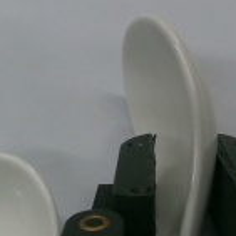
Q: Estimate the true distance between pixel (113, 121) and pixel (83, 64).
A: roughly 30 millimetres
Q: Camera distance of pixel (233, 19)?
A: roughly 145 millimetres
Q: please estimate depth for pixel (121, 210)
A: roughly 69 millimetres
Q: distance from camera to pixel (64, 114)?
A: roughly 135 millimetres
Q: From pixel (96, 114), how far is pixel (203, 54)?
A: roughly 47 millimetres
Q: What depth does the camera see pixel (83, 64) at?
A: roughly 146 millimetres
Q: Tell me how far into the scene pixel (96, 114) sits, measured from the camera.
A: roughly 132 millimetres
Q: How far does the camera sit from pixel (113, 121)?
A: roughly 130 millimetres
